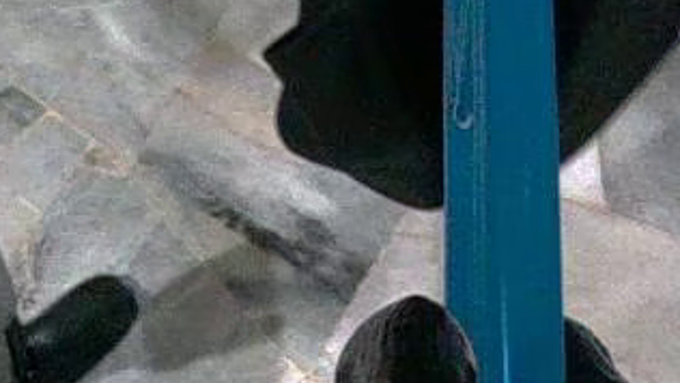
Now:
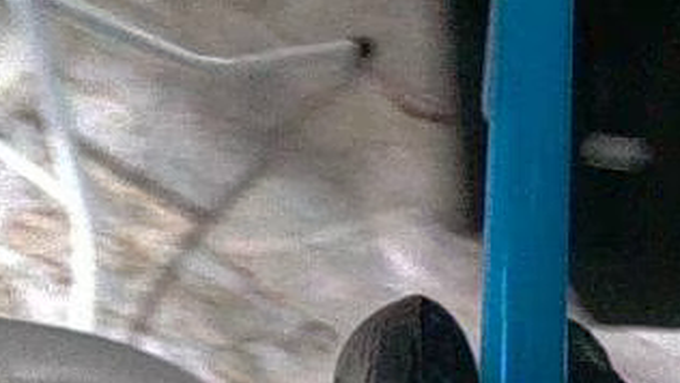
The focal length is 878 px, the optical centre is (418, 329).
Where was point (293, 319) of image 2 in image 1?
out of view
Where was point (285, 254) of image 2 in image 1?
out of view
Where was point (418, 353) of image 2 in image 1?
on the gripper
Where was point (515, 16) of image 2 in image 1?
on the gripper
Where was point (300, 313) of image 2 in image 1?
out of view
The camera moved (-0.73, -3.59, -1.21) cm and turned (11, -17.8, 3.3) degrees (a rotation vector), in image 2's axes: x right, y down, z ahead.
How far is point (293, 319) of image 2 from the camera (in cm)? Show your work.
Same point in image 1: out of view, so can't triangulate
Depth by eye: about 99.6 cm
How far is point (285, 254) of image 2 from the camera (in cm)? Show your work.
Same point in image 1: out of view, so can't triangulate
Depth by eye: about 103.9 cm
